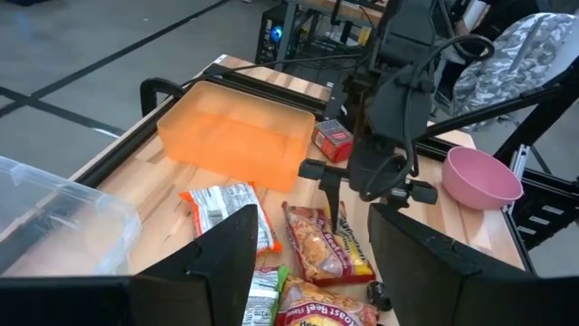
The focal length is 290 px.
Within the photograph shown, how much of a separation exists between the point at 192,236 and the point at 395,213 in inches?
15.11

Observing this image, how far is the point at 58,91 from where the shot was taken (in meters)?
1.904

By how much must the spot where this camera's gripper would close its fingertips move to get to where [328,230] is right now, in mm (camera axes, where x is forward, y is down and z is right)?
(323, 76, 45)

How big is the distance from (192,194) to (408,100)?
12.76 inches

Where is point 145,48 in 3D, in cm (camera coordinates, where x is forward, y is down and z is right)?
(254.3, -102.7, -127.8)

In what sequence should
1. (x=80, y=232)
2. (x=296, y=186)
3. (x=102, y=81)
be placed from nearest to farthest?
(x=80, y=232)
(x=296, y=186)
(x=102, y=81)

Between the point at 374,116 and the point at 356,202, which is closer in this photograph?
the point at 374,116

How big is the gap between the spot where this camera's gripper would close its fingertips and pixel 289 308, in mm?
277

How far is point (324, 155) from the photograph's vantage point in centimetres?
62.8

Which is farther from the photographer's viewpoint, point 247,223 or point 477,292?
point 247,223

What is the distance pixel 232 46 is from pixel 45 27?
156.3 centimetres

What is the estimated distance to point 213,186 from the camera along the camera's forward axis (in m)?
0.501

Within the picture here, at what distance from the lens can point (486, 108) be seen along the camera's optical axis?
1.979 feet

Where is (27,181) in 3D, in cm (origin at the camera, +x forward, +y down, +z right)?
(27.1, 1.5, -24.6)

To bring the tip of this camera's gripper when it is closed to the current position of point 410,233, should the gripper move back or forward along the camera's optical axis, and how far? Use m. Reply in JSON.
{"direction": "back", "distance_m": 0.030}

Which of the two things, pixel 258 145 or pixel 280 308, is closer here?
pixel 280 308

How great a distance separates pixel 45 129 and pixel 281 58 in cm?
149.3

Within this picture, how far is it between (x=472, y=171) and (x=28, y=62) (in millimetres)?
2767

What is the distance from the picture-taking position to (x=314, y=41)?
2873mm

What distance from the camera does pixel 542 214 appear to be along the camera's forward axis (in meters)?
0.717

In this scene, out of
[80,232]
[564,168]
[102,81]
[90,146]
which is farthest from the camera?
[564,168]

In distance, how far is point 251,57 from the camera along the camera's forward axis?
283.7cm

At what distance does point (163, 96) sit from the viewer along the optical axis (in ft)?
2.095

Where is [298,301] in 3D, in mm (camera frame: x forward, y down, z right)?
(348, 161, 8)

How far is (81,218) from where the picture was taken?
28.3 centimetres

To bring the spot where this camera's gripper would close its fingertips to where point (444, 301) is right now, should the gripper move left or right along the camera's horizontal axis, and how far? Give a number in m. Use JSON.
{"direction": "right", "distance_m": 0.024}

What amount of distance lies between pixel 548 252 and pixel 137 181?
2441 millimetres
